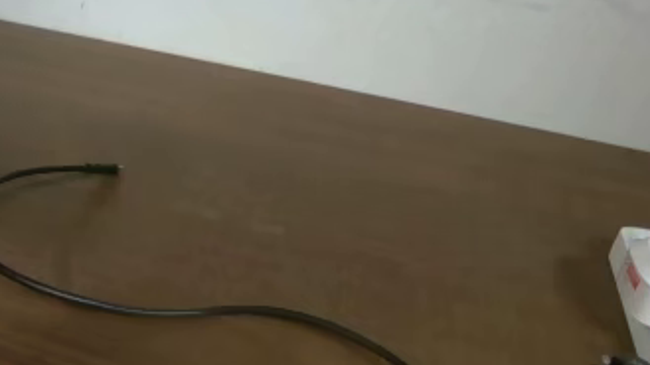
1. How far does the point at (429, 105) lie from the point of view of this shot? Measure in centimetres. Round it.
Somewhere near 63 centimetres.
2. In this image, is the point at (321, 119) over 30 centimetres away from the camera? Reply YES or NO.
YES.
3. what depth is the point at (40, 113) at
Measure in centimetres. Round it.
Looks like 51 centimetres.
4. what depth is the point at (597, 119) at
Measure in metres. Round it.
It's 0.61 metres away.
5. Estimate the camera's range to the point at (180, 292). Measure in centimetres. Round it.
I'd say 36 centimetres.
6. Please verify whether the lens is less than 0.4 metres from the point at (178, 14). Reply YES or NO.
NO.
